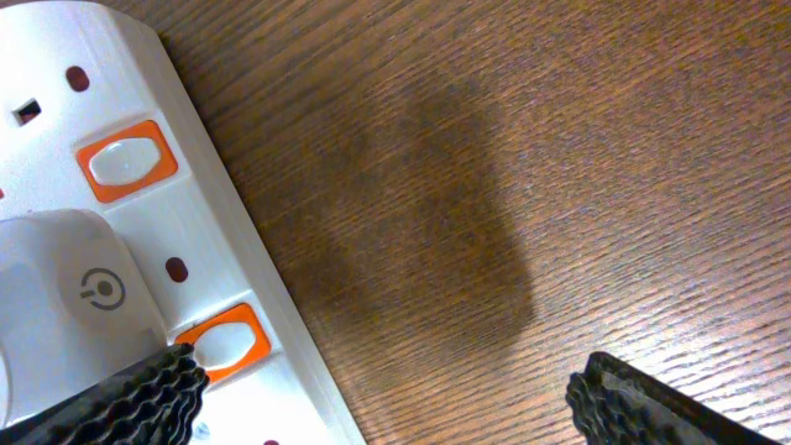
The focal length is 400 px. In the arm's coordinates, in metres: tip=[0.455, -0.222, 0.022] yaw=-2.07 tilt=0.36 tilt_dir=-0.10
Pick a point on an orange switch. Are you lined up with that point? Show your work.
Orange switch: pixel (229, 340)
Where the gripper would land: (406, 325)
Error right in the image ≈ -0.045 m
Error up in the image ≈ 0.002 m
Image right, in the arm's axes = (cos(yaw), sin(yaw)) = (cos(-2.07), sin(-2.07)) = (-0.479, -0.878)
Image up, in the arm's axes = (-sin(yaw), cos(yaw)) = (0.878, -0.479)
Move = error right * image right + error up * image up = -0.045 * (-0.479, -0.878) + 0.002 * (0.878, -0.479) = (0.023, 0.039) m
Target = tip + move = (0.455, -0.222) + (0.023, 0.039) = (0.478, -0.183) m
Distance to move = sqrt(0.023^2 + 0.039^2) = 0.045 m
Lined up (within 0.02 m)? 0.045 >= 0.02, so no
